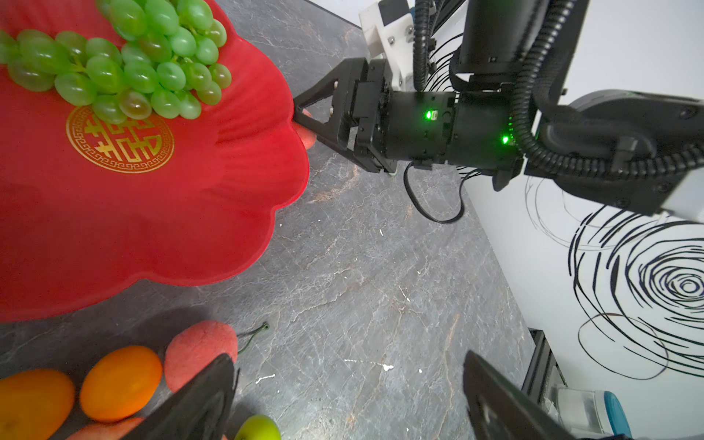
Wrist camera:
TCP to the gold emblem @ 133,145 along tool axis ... 13 cm
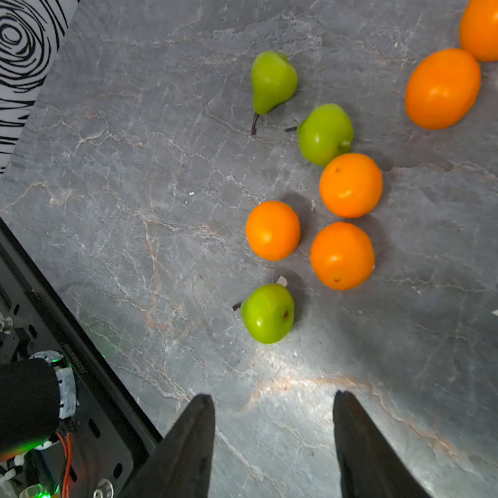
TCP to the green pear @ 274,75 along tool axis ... 13 cm
